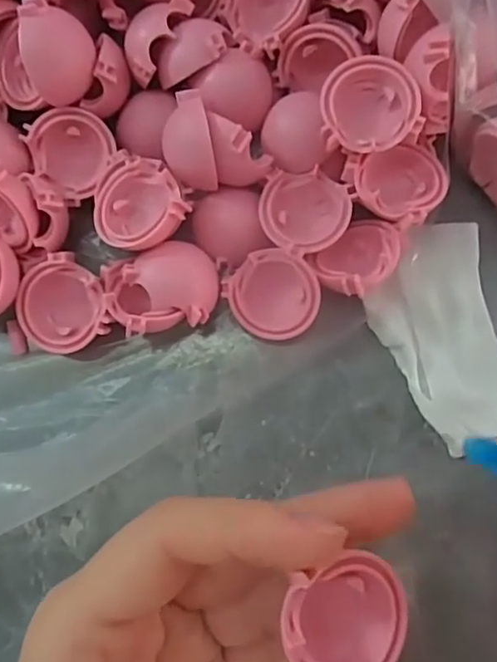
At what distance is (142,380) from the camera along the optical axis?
20.3 cm

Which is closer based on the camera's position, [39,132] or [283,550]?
[283,550]

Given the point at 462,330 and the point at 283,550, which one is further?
the point at 462,330

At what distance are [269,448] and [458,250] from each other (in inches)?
3.65

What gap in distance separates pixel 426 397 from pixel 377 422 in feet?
0.059

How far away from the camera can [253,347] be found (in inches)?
8.01

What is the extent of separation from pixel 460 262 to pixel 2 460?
0.168 metres

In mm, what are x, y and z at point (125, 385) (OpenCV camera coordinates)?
(-42, 19, 203)

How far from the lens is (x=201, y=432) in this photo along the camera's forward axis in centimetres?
20.0

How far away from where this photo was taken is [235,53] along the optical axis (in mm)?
195

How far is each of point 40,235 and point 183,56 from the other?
0.248 ft

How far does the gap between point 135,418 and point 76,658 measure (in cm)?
7.9

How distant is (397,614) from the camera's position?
5.30 inches

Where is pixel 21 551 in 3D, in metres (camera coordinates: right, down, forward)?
(-0.074, 0.071, 0.195)

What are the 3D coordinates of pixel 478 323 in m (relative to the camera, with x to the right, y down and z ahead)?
(0.077, -0.003, 0.198)

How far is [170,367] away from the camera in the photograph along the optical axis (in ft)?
0.668

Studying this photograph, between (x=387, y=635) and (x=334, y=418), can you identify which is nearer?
(x=387, y=635)

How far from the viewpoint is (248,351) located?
8.01 inches

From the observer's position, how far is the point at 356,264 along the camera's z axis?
201 millimetres

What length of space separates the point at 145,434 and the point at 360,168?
4.40 inches

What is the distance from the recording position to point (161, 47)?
19.6 cm
